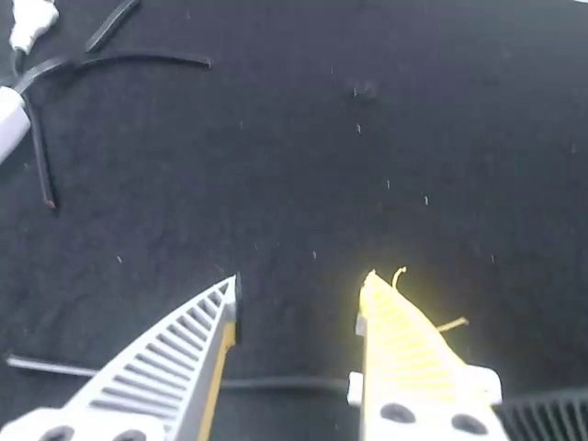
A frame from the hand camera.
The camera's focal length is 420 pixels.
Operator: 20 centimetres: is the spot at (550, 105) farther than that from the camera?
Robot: Yes.
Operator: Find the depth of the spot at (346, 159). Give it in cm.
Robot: Depth: 24.7 centimetres.
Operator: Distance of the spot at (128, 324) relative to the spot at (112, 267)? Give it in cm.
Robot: The distance is about 2.9 centimetres.
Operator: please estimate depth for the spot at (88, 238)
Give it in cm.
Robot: Depth: 19.8 centimetres.
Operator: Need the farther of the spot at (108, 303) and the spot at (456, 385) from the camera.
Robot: I'd go with the spot at (108, 303).
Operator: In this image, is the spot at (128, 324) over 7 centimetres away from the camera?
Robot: Yes.
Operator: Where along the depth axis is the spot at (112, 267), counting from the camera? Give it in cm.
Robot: I'd estimate 19.2 centimetres.
